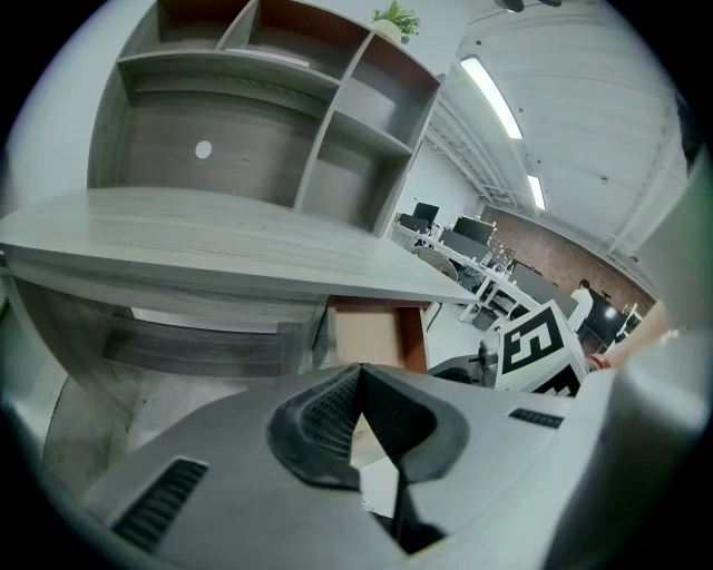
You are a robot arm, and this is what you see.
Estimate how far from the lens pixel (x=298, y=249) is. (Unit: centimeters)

Approximately 18.0 centimeters.

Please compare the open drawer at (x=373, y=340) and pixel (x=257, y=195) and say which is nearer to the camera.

The open drawer at (x=373, y=340).

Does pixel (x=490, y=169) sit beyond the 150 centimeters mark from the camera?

Yes.

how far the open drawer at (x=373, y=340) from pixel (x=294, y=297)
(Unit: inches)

Approximately 6.9 inches.

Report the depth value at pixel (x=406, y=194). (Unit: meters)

Approximately 3.378 meters.

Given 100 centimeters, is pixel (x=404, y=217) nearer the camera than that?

No.

